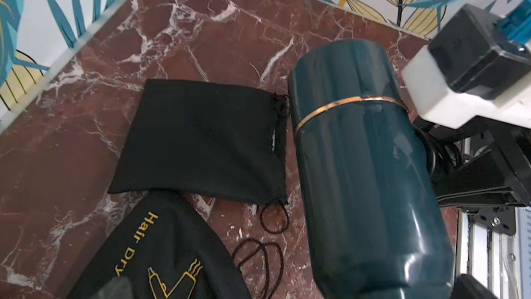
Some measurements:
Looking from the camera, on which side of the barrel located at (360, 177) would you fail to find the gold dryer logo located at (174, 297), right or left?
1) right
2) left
1
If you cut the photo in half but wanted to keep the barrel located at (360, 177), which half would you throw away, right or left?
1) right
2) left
2
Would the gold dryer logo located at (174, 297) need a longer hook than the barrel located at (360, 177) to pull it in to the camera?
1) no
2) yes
2
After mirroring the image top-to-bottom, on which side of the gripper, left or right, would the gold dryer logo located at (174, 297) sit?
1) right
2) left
2
